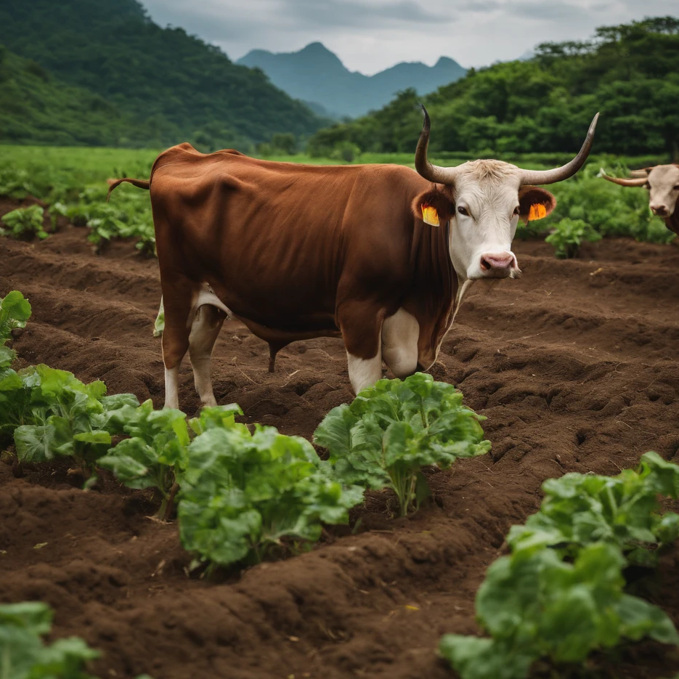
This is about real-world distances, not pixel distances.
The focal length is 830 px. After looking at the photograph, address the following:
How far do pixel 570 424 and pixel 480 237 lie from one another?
2014 mm

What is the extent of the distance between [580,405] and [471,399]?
0.92 m

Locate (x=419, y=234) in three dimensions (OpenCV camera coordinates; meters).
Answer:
(0.54, -0.71, 5.59)

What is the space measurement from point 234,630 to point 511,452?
3.07 meters

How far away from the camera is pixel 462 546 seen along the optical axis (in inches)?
172

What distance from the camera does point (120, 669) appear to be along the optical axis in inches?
124

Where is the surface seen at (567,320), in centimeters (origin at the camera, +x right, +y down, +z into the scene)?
(257, -21, 934)

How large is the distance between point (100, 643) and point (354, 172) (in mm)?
3735

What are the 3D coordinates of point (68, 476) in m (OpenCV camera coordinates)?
(-1.65, 0.83, 5.10)

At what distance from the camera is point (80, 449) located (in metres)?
4.91

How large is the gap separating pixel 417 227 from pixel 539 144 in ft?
83.2

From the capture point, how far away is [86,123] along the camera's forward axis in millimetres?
62055

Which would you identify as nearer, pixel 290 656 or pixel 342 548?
pixel 290 656

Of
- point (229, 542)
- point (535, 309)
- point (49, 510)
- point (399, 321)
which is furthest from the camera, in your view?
point (535, 309)

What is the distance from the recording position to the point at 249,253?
6.07 m

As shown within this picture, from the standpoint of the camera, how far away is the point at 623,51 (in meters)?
37.5

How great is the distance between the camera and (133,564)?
403 cm

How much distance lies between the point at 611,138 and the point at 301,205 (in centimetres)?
2641

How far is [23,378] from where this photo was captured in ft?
17.5

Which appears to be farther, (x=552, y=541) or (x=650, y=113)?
(x=650, y=113)

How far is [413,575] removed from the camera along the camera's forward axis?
160 inches

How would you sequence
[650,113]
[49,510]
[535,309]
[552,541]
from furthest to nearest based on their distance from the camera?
1. [650,113]
2. [535,309]
3. [49,510]
4. [552,541]

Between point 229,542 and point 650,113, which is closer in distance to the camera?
point 229,542
